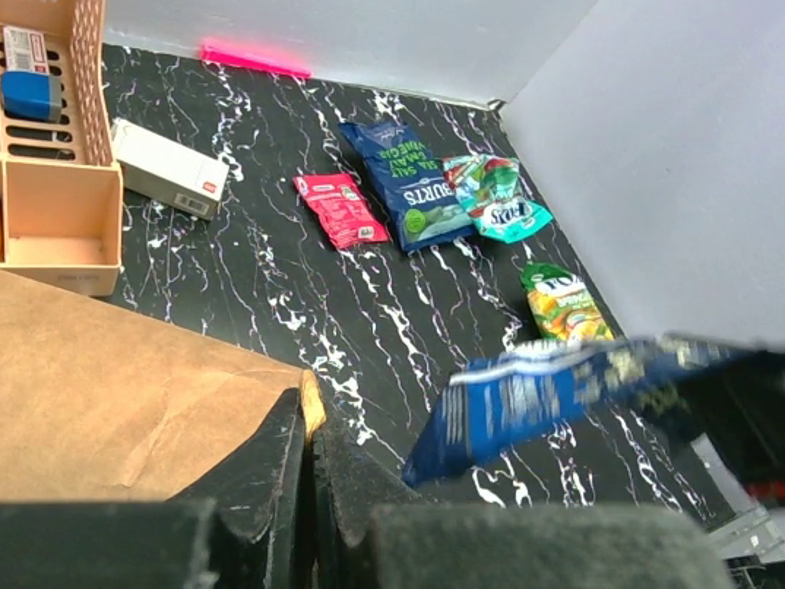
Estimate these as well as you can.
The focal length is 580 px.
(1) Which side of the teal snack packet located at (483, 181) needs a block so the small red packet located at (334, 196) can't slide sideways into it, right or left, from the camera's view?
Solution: left
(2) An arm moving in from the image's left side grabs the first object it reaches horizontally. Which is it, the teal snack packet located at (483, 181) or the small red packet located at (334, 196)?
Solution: the small red packet
